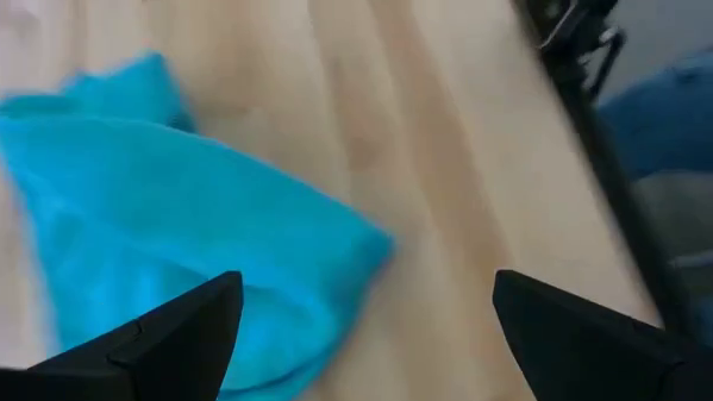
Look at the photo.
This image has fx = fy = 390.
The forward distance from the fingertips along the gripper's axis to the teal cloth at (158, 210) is 3.8 in.
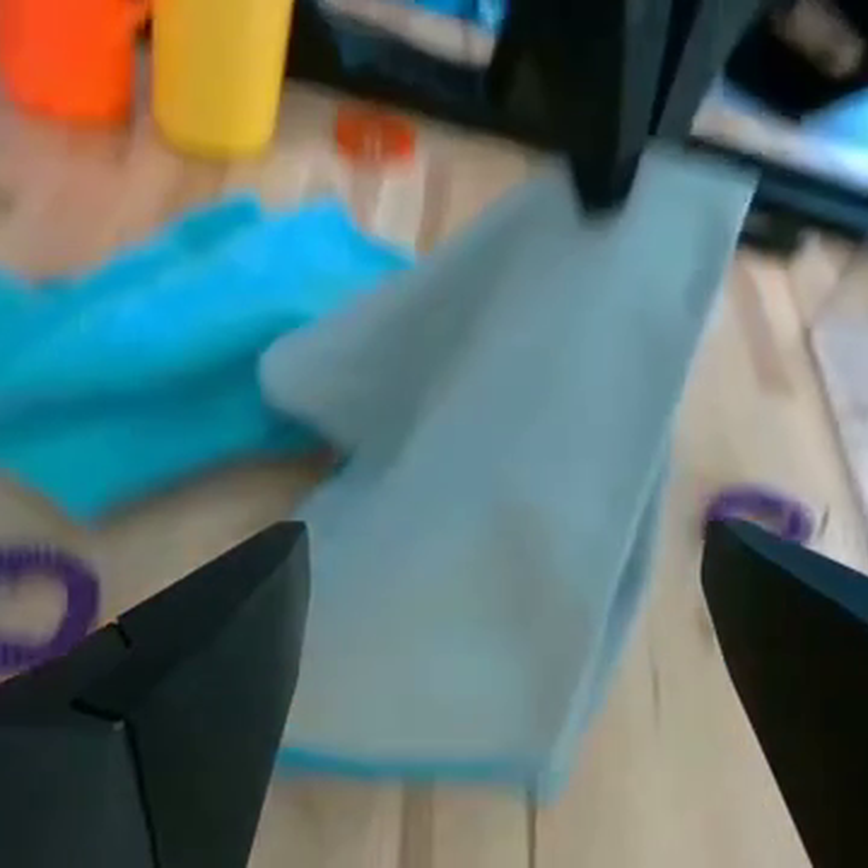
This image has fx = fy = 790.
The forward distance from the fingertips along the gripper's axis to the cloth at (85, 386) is 6.6 in.
